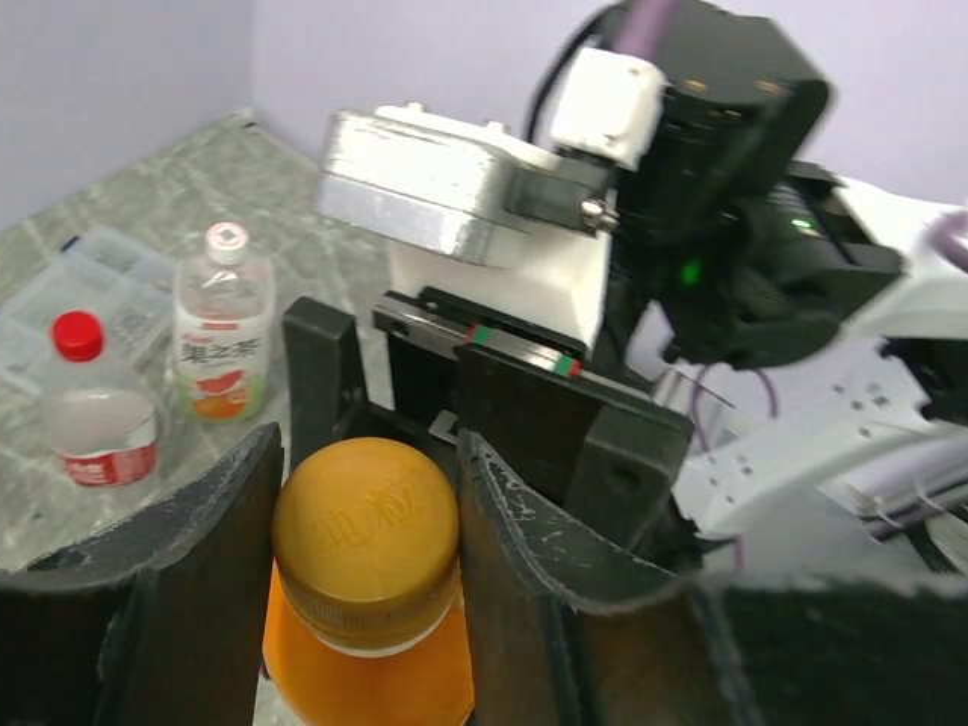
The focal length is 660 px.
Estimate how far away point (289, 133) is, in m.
0.964
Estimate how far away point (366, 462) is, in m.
0.138
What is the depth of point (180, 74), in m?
0.824
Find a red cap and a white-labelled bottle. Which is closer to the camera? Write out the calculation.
Red cap: pixel (74, 331), depth: about 41.8 cm
White-labelled bottle: pixel (226, 294), depth: about 52.0 cm
Comparison: 41.8 < 52.0
Closer to the camera: red cap
